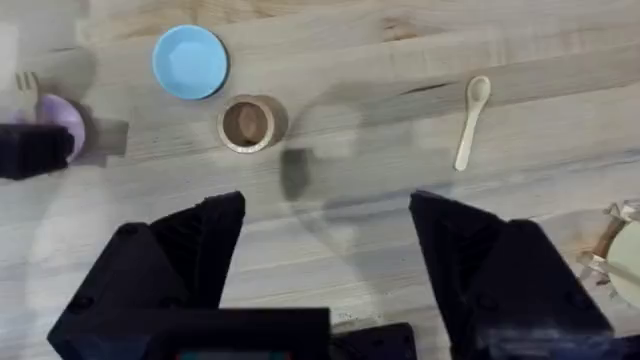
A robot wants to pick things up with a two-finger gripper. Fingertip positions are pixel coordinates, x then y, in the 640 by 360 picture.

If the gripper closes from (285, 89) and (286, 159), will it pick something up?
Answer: No

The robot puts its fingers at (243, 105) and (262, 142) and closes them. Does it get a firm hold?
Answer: No

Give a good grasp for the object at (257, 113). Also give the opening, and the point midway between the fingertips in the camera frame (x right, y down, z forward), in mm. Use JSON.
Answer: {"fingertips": [[250, 161], [258, 88]], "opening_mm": 78, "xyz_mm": [-74, -52, 387]}

